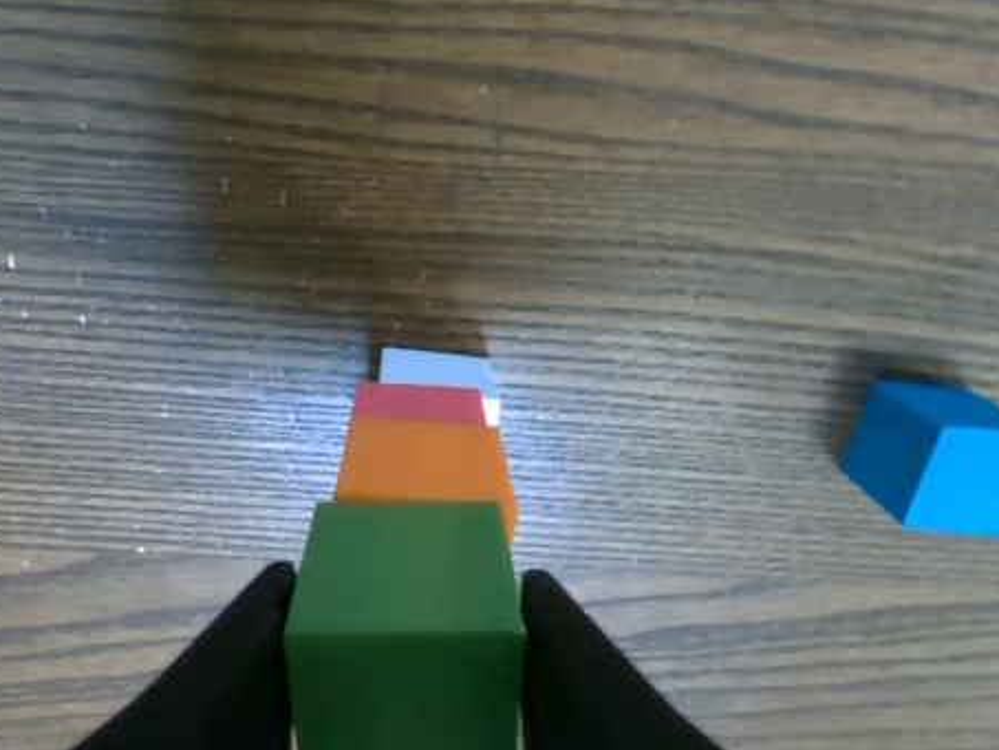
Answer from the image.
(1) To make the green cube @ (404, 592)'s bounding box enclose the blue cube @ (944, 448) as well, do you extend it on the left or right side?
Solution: right
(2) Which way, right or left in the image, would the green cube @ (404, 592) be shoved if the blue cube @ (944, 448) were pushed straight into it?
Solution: left
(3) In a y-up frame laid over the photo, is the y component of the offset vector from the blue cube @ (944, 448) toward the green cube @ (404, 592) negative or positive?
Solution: negative
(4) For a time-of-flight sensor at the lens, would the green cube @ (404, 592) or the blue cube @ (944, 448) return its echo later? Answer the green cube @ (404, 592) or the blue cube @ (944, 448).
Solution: the blue cube
